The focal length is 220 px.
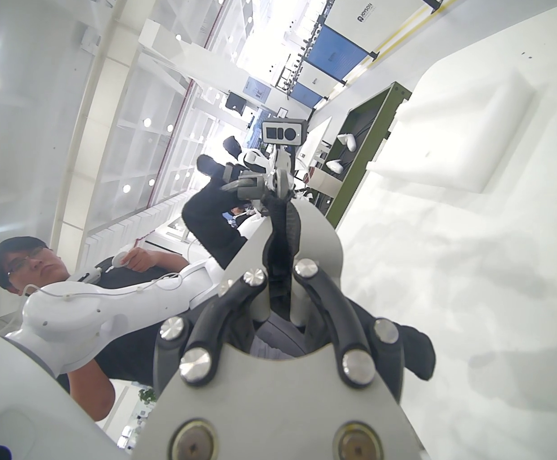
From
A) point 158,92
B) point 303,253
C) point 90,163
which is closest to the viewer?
point 303,253

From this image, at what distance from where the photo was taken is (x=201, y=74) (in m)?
4.179

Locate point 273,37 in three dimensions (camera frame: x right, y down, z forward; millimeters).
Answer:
(-125, -5182, 5375)

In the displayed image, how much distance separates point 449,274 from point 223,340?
0.326 meters

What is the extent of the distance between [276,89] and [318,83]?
113.3 centimetres

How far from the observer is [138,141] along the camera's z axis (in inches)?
189.03

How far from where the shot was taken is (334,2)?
2.559 metres

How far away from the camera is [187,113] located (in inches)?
223.17

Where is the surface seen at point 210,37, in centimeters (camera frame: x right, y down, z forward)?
(-167.5, -475.2, 491.3)

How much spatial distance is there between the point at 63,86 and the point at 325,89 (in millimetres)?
4830

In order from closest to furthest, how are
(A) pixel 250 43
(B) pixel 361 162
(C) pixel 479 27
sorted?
(B) pixel 361 162
(C) pixel 479 27
(A) pixel 250 43

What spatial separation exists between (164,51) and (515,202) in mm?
5126

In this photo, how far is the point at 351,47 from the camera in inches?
126.25

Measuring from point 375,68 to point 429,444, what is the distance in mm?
4239

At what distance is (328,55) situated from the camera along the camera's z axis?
11.861 ft

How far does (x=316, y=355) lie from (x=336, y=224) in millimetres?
716

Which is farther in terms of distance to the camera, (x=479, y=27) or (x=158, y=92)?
(x=158, y=92)

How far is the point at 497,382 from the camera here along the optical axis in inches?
7.49

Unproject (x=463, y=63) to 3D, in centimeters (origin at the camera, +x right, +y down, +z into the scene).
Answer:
(37.2, -33.2, 38.1)

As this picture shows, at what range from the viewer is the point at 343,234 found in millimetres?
577

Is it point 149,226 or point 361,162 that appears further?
point 149,226

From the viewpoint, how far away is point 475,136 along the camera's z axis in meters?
0.258

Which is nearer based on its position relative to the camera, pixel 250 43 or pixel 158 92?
pixel 158 92
